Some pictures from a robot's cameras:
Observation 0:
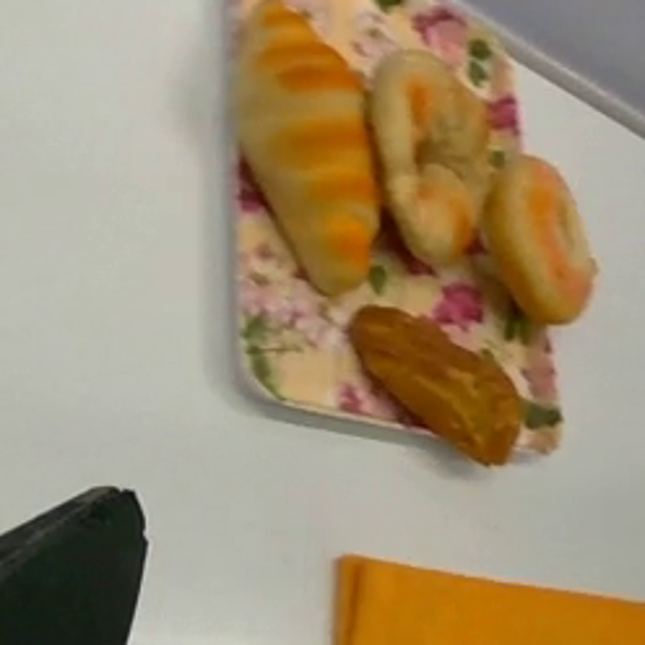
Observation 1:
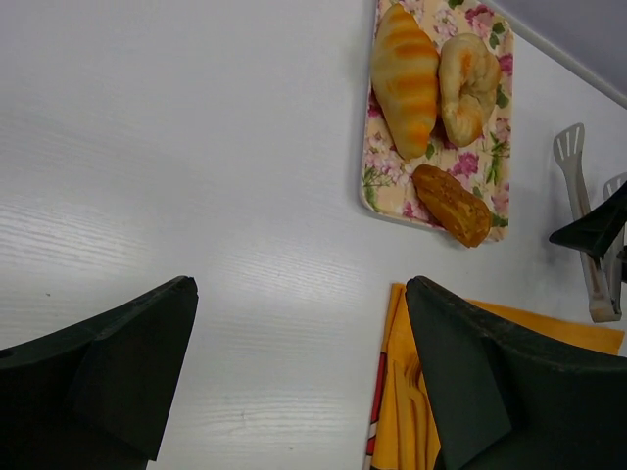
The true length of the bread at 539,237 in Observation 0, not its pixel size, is 99 millimeters.
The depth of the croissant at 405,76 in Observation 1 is 356 millimeters.
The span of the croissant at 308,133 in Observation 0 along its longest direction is 147 millimeters.
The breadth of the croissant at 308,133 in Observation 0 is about 62 millimeters.
